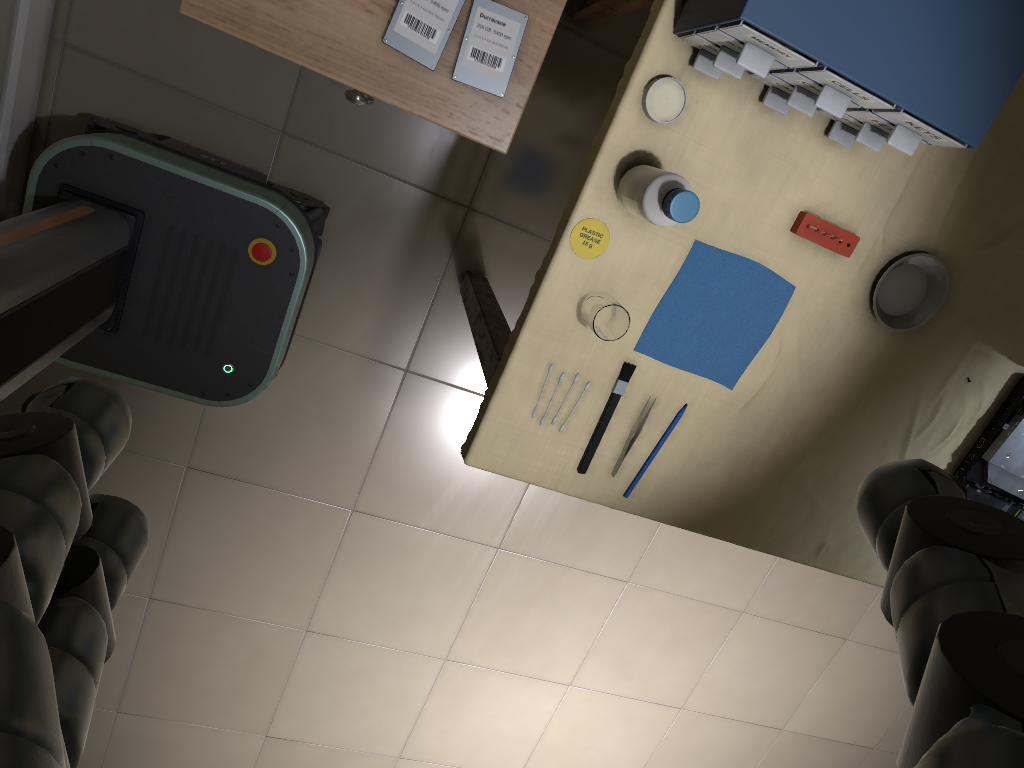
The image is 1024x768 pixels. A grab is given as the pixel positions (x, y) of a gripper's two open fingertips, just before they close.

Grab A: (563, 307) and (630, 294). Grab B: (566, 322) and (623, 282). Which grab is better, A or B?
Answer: B

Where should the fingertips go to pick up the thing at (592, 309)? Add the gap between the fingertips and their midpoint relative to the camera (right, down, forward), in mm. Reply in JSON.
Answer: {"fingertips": [[571, 322], [619, 285]], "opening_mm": 68, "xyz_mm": [94, -90, 770]}

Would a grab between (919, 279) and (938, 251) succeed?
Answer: Yes

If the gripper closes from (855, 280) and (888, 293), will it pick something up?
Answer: Yes

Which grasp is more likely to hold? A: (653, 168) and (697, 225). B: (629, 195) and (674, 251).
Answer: A

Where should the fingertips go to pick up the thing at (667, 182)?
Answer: [[648, 239], [684, 158]]

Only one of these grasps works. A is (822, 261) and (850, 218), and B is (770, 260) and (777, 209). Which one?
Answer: A

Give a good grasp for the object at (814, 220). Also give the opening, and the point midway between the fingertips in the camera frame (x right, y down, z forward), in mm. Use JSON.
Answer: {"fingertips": [[813, 252], [834, 214]], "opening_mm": 47, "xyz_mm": [366, -176, 799]}

